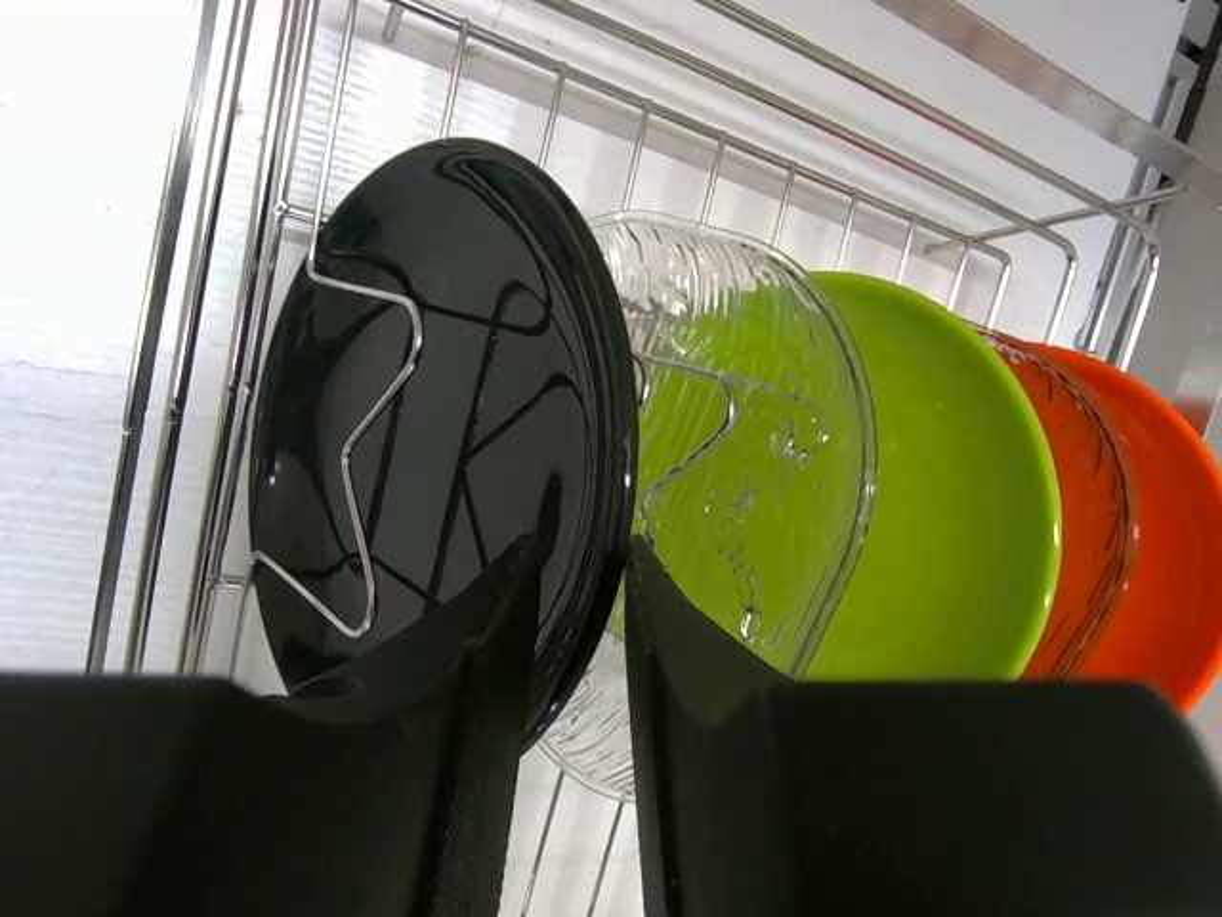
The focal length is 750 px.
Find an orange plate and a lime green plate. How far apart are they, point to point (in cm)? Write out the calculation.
Orange plate: pixel (1096, 549), depth ≈ 19.3 cm
Lime green plate: pixel (948, 597), depth ≈ 20.0 cm
Difference across the image ≈ 3.8 cm
Depth difference = 20.0 - 19.3 = 0.7 cm
Total distance = √(difference across the image² + depth difference²) = √(3.8² + 0.7²) = 3.9 cm
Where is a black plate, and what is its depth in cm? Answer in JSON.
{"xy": [520, 386], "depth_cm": 15.4}
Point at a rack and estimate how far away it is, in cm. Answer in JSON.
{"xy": [363, 81], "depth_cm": 22.2}
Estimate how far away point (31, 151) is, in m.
0.196
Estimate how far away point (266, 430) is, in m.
0.217
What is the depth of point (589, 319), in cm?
13.7
